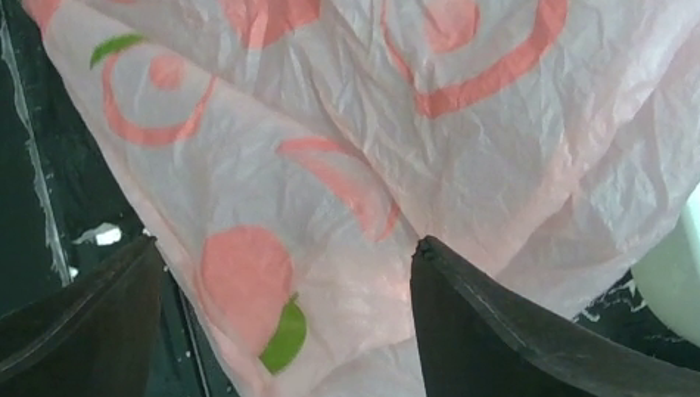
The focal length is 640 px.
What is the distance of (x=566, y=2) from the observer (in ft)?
0.747

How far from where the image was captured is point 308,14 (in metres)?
0.266

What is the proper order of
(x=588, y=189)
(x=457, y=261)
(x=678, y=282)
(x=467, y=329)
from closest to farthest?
(x=467, y=329) < (x=457, y=261) < (x=588, y=189) < (x=678, y=282)

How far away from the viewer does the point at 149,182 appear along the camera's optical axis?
27.3cm

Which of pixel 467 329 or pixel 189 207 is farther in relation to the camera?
pixel 189 207

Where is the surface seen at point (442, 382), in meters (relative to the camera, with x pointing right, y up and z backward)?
(0.017, -0.033, -0.120)

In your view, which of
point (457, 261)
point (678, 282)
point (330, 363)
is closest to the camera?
point (457, 261)

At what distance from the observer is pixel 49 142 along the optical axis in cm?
38.4

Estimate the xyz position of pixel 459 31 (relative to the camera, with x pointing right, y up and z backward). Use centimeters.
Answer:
(4.1, 6.3, -24.2)

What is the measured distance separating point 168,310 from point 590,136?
27.4 cm

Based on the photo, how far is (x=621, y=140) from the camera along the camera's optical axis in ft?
0.717

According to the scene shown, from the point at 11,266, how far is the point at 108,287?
0.326m

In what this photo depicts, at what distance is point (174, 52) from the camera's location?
0.284 metres

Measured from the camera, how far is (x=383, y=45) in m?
0.250

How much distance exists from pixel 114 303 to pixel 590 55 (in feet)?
0.591

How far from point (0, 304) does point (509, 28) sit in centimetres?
33.7

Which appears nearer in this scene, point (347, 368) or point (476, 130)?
point (476, 130)

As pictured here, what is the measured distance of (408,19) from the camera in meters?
0.247

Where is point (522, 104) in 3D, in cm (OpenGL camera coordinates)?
(6.0, 3.3, -22.8)

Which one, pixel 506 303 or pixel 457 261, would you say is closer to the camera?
pixel 506 303

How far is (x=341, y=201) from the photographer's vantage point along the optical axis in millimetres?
257

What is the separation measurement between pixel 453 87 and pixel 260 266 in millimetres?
103

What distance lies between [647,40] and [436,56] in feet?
0.231
